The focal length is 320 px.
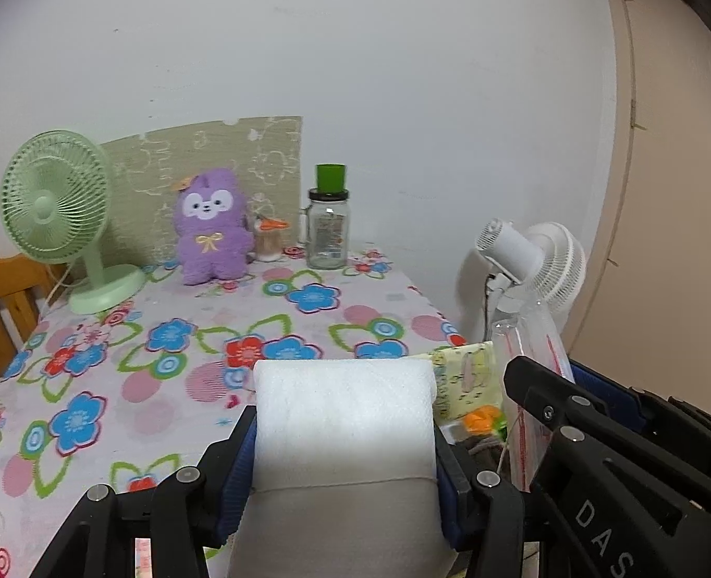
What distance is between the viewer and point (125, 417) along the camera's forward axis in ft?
0.823

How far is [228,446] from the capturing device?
0.081 metres

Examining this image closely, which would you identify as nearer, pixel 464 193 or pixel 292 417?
pixel 292 417

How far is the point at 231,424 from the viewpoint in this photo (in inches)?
10.52

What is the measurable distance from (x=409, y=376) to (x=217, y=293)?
45.0cm

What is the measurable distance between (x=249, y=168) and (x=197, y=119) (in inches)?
6.06

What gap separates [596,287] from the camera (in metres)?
0.955

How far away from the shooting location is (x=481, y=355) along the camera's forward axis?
0.794 feet

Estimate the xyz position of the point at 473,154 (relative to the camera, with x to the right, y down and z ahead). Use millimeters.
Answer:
(296, -344, 722)

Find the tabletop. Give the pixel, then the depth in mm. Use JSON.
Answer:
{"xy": [186, 363], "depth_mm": 337}

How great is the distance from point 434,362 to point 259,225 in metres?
0.463

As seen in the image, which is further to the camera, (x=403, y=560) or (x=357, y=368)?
(x=357, y=368)

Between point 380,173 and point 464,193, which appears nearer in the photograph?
point 380,173

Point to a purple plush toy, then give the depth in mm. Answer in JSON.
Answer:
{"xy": [212, 227], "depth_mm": 505}

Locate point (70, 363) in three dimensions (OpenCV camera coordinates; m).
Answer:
(-0.396, 0.088, 0.305)

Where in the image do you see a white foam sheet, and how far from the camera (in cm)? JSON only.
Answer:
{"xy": [343, 425], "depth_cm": 9.4}

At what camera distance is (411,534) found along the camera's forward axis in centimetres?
6.6

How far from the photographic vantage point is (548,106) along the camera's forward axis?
0.706m

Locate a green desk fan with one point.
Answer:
(59,216)

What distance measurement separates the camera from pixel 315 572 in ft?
0.194

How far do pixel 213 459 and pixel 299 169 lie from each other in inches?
24.84

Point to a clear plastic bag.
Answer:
[532,342]
